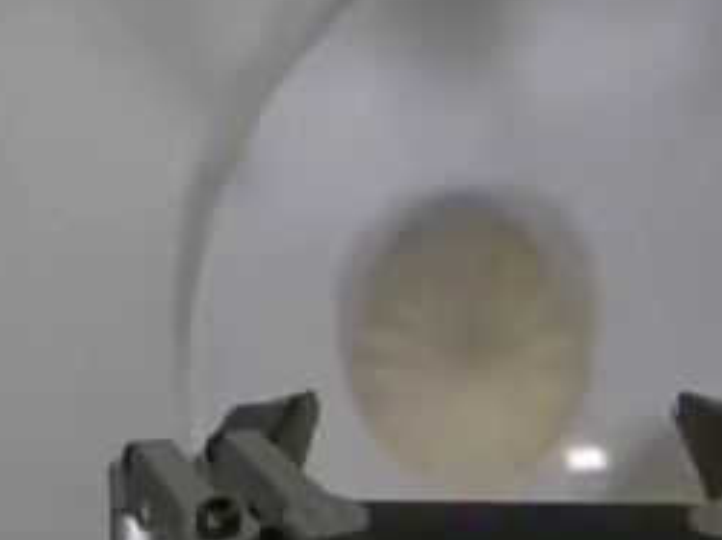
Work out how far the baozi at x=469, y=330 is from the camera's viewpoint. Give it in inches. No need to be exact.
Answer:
13
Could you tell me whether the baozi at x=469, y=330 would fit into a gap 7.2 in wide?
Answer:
yes
